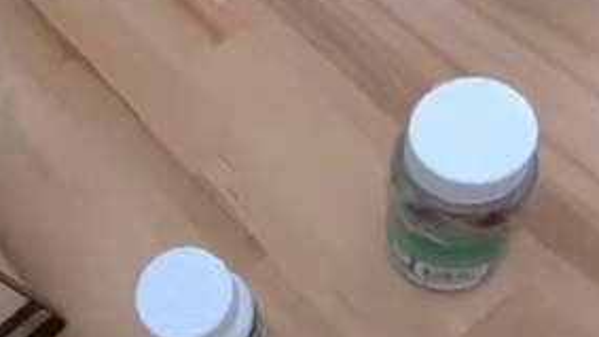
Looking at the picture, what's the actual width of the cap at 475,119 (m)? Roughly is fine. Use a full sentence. The cap at 475,119 is approximately 0.05 meters in width.
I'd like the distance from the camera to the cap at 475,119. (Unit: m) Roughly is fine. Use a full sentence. The depth of the cap at 475,119 is 0.28 meters.
